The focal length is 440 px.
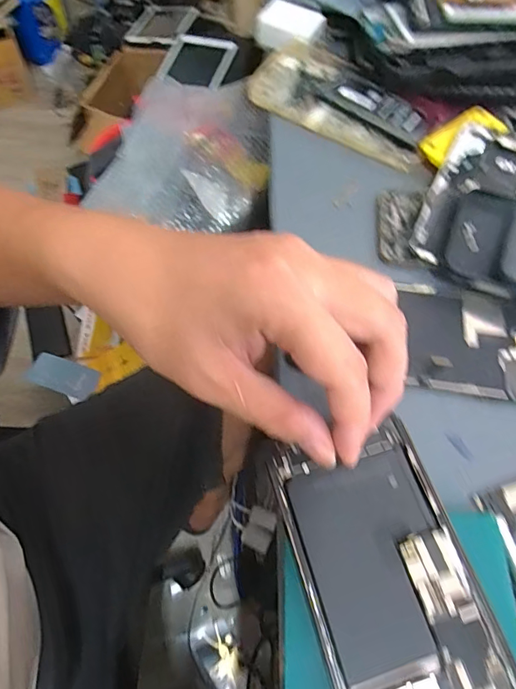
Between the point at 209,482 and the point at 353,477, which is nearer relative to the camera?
the point at 353,477

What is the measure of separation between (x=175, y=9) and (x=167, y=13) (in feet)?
0.113

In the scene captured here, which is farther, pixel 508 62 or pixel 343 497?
pixel 508 62

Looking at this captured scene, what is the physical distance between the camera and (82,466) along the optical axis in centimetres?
44.7

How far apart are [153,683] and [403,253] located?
0.873 m

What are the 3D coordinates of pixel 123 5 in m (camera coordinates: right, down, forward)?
(-0.459, -1.159, 1.494)

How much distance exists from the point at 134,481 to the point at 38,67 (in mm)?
1643

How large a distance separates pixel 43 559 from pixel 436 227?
44.1 centimetres

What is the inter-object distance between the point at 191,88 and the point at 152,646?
3.576ft

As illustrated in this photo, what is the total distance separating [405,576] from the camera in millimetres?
202

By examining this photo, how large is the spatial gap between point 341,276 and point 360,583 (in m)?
0.141

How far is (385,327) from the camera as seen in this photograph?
19.0 cm

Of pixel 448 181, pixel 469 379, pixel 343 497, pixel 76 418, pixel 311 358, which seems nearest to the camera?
pixel 311 358

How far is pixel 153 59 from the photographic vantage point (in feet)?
4.193

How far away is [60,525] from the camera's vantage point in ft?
1.381

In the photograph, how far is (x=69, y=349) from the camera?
1.063 metres

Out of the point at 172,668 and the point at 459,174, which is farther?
the point at 172,668

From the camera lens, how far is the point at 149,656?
2.652 ft

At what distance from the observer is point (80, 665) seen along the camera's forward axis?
393mm

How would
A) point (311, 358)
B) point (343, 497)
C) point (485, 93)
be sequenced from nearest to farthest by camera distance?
point (311, 358), point (343, 497), point (485, 93)

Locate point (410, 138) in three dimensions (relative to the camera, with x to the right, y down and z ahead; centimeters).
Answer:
(12.5, -16.9, 35.9)

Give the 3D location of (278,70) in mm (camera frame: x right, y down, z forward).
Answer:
(19, -245, 392)

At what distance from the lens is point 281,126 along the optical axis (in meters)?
0.375
